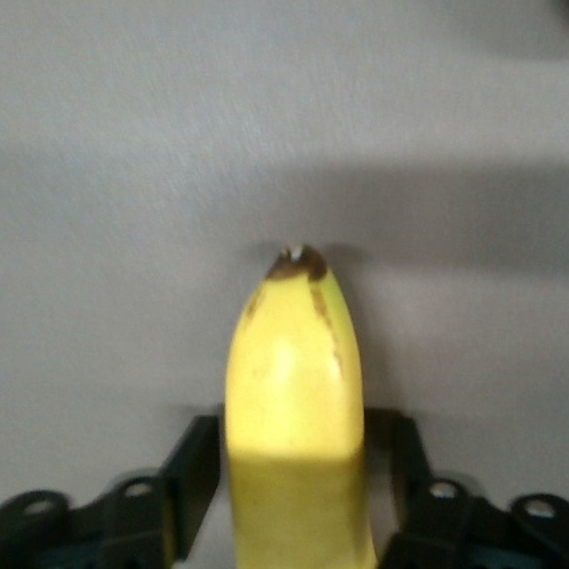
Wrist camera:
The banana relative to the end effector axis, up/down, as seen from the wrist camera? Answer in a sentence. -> The gripper's vertical error to the banana, expressed in its own frame, is 31 mm up.
